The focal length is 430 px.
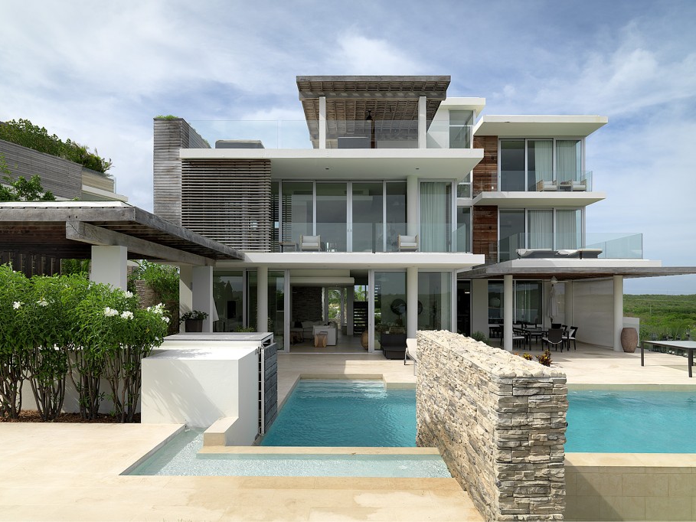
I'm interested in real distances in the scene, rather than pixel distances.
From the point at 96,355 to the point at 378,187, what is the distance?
1123 centimetres

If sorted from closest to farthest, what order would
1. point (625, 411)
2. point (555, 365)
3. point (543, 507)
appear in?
point (543, 507) → point (625, 411) → point (555, 365)

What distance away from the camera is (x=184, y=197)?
46.1 feet

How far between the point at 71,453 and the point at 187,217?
9.99 metres

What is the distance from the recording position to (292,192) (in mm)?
15295

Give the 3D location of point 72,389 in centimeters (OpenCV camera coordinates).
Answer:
(-441, 206, 681)

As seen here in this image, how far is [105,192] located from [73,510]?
30478mm

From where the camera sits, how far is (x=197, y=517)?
360cm

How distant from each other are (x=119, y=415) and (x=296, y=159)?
30.8 ft

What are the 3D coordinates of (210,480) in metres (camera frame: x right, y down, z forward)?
(-1.40, 2.22, 4.33)

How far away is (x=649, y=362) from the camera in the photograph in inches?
553

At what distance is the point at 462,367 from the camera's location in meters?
4.55

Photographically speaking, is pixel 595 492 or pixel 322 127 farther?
pixel 322 127

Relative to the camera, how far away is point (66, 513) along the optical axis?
11.9 ft

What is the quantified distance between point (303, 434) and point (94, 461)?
350 centimetres

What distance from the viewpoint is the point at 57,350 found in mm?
6217

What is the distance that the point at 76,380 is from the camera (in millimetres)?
6698

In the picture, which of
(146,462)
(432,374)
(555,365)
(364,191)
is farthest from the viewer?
(364,191)

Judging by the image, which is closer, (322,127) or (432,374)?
(432,374)

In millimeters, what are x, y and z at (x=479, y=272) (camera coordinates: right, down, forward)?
(4787, 427, 15741)

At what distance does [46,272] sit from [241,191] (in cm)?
622

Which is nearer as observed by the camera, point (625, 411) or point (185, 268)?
point (625, 411)

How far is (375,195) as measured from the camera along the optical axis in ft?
50.4
